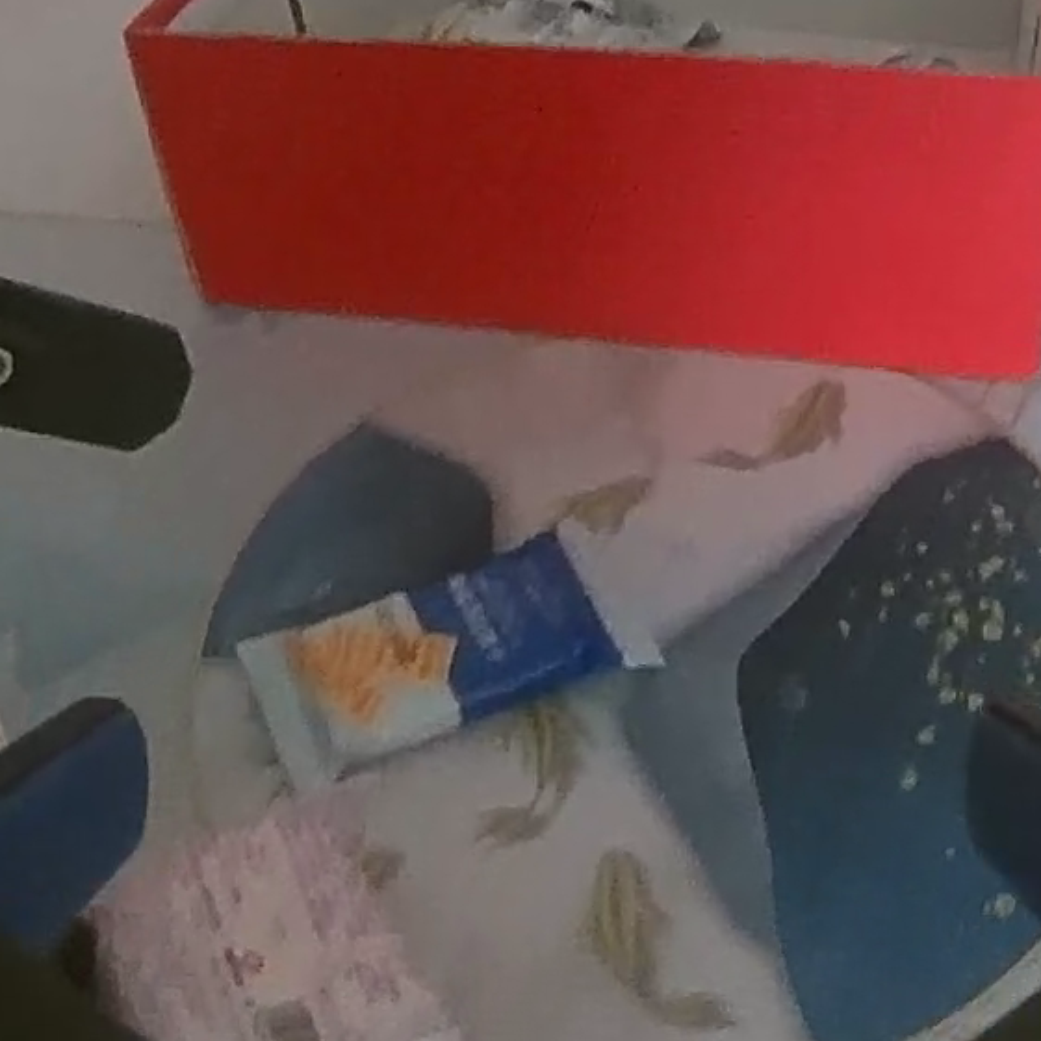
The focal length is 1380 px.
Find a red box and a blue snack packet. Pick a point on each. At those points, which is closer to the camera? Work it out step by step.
Red box: pixel (826, 203), depth ≈ 37.3 cm
Blue snack packet: pixel (403, 670), depth ≈ 32.8 cm
Comparison: 32.8 < 37.3
Closer to the camera: blue snack packet
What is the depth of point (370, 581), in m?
0.369
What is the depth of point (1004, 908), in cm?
28.3
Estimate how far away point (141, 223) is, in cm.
50.2
